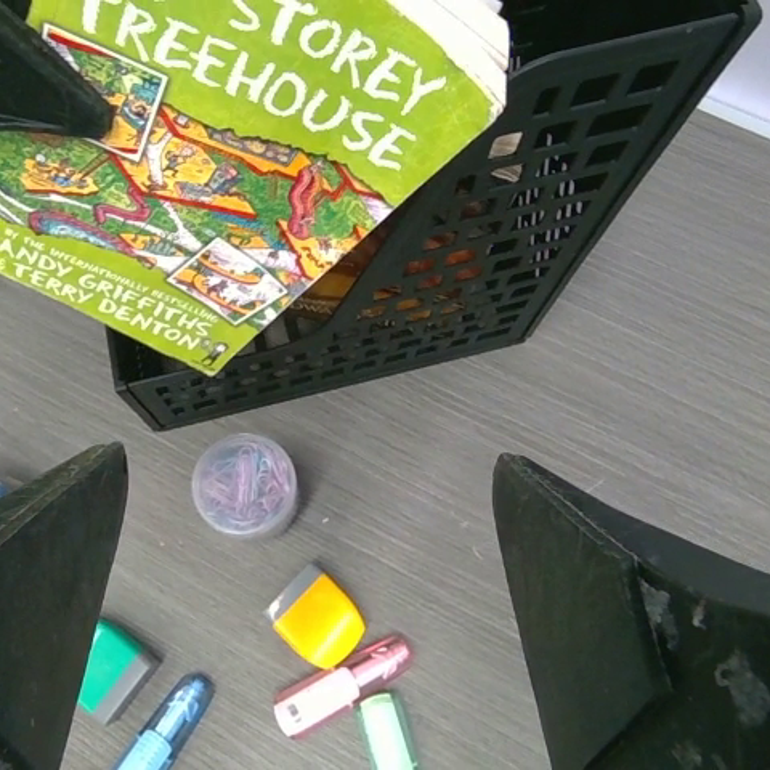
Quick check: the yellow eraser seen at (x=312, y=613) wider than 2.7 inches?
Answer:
No.
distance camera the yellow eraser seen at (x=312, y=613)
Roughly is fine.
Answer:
Around 40 centimeters.
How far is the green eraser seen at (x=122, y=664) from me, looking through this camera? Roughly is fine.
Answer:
Roughly 39 centimeters from the viewpoint.
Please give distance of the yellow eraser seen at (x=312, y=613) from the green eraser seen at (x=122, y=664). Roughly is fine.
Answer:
11 centimeters
